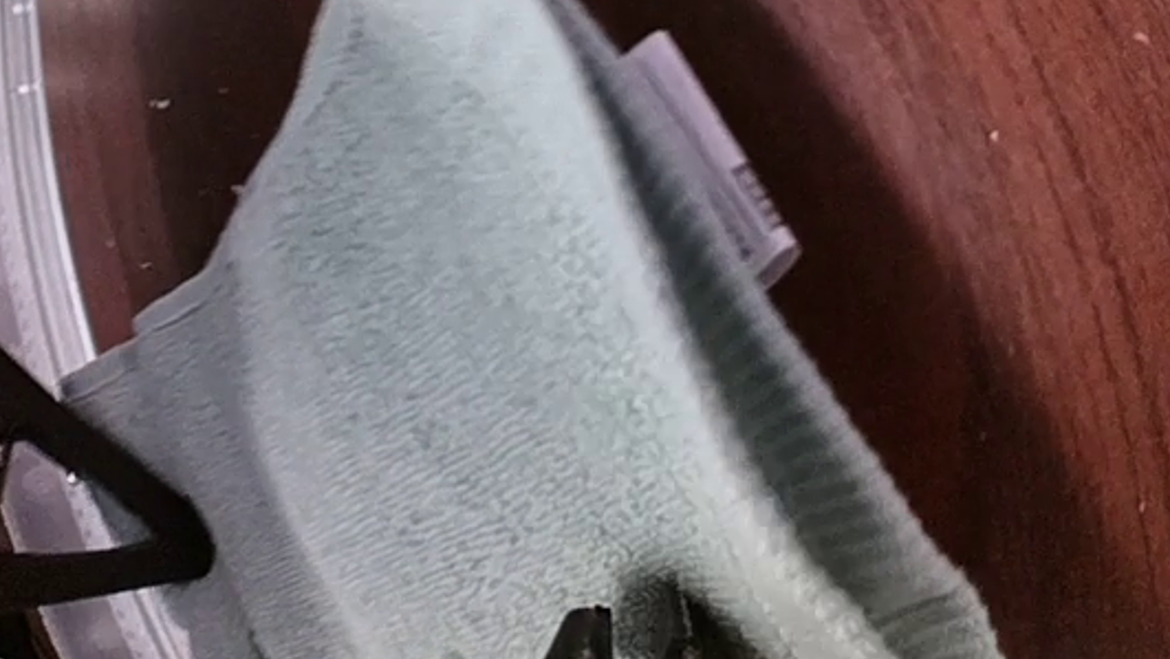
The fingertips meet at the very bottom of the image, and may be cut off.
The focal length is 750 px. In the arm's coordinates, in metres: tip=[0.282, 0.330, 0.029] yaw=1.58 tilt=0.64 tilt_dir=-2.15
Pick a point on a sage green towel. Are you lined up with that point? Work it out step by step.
Sage green towel: pixel (472, 386)
Where the gripper would land if lowered vertically: (635, 640)
Offset right in the picture ≈ -0.028 m
Offset up in the picture ≈ 0.032 m
Picture right, in the arm's axes = (cos(yaw), sin(yaw)) = (cos(1.58), sin(1.58)) = (-0.009, 1.000)
Picture up, in the arm's axes = (-sin(yaw), cos(yaw)) = (-1.000, -0.009)
Move = offset right × picture right + offset up × picture up = -0.028 × (-0.009, 1.000) + 0.032 × (-1.000, -0.009) = (-0.032, -0.028) m
New position = tip + move = (0.282, 0.330) + (-0.032, -0.028) = (0.250, 0.302) m
Distance to move = √((-0.032)² + (-0.028)²) = 0.043 m
Lined up (within 0.02 m)? 0.043 ≥ 0.02, so no
